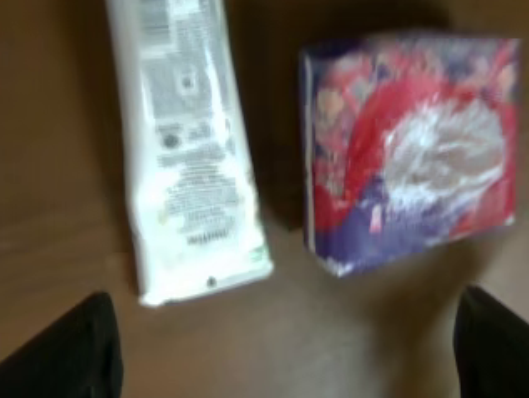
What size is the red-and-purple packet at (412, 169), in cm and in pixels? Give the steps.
Actual size ≈ 12.1 cm
Edges: (408, 34), (415, 251)
Apparent size = √((415 - 408)² + (251 - 34)²) = 217 px
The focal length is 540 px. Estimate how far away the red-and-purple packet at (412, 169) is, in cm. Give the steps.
Distance = focal length × actual size / apparent size = 540 × 12.1 / 217 = 30.1 cm
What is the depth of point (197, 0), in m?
0.241
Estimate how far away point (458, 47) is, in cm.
29.5
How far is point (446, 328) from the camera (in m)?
0.418
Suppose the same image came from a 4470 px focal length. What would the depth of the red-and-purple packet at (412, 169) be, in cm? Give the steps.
Distance = focal length × actual size / apparent size = 4470 × 12.1 / 217 = 249.2 cm
